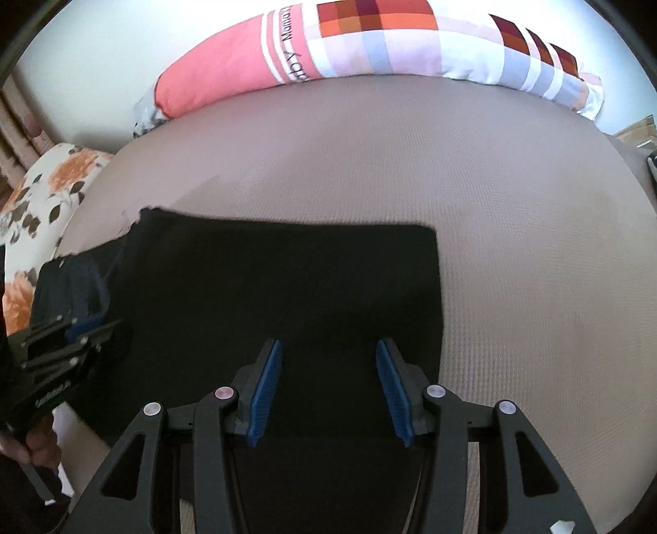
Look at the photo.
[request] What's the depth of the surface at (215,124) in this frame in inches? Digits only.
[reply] 12.6
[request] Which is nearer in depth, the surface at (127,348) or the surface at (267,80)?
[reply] surface at (127,348)
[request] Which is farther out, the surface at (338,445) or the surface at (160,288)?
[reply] surface at (160,288)
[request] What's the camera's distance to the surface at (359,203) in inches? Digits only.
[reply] 7.2
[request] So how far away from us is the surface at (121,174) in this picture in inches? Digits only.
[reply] 14.0
